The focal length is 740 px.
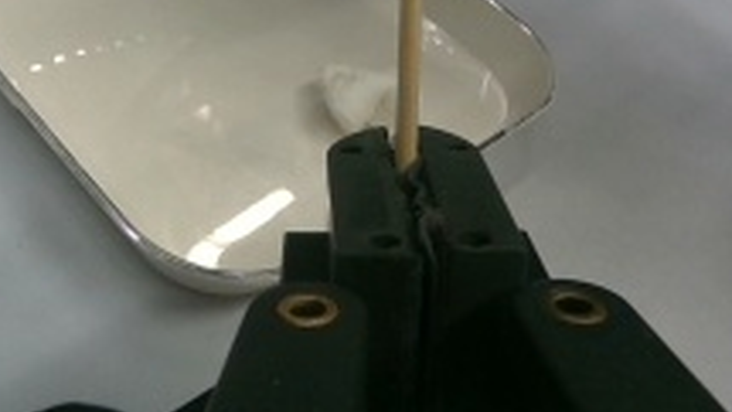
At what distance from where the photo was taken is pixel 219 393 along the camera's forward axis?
0.203ft

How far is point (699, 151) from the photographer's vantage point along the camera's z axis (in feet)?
0.85

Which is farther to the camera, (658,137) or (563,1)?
(563,1)

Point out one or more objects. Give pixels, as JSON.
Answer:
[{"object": "thin wooden skewer", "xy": [410, 15]}]

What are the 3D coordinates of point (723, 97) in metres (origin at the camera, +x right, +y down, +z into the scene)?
(0.136, -0.042, 0.286)

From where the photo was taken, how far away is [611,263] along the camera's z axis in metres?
0.21

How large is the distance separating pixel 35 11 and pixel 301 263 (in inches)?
6.13

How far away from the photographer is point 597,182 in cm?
23.3

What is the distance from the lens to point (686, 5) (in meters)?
0.32

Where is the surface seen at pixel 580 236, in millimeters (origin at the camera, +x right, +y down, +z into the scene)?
(61, 9, 216)

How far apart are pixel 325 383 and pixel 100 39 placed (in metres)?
0.17

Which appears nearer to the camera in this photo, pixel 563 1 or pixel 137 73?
pixel 137 73

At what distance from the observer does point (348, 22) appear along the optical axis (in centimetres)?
24.3

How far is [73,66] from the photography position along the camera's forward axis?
0.640 ft

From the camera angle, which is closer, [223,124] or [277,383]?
[277,383]

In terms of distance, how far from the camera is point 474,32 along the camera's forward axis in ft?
0.81

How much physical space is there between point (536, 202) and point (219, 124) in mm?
94

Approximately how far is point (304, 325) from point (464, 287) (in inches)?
0.74
